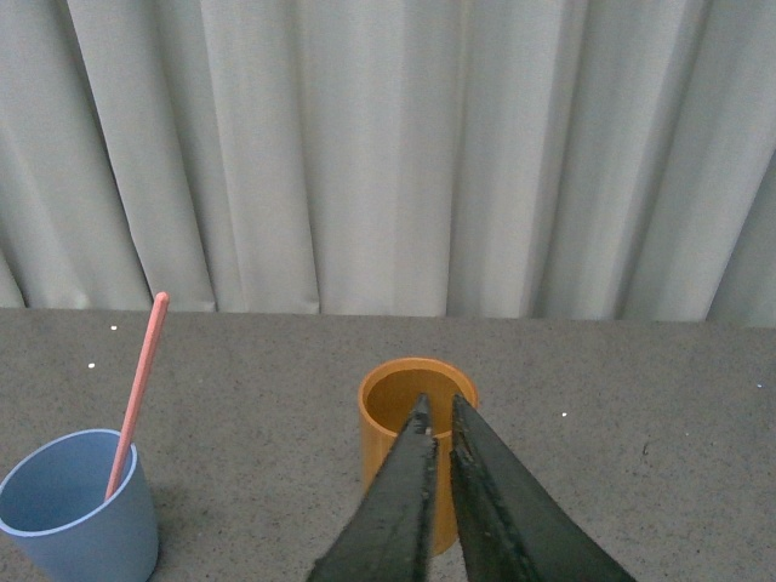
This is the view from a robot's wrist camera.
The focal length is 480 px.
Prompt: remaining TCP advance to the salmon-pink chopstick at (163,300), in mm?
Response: 151 mm

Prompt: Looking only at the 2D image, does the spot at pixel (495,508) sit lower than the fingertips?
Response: yes

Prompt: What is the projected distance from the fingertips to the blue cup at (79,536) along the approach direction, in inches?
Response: 3.8 in

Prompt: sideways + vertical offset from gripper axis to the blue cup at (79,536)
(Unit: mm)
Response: 189 mm to the left; 192 mm down

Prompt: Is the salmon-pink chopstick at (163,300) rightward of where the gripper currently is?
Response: no

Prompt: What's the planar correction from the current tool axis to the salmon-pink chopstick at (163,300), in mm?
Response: 132 mm to the left; 64 mm down

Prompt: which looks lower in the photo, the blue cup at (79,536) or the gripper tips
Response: the blue cup at (79,536)

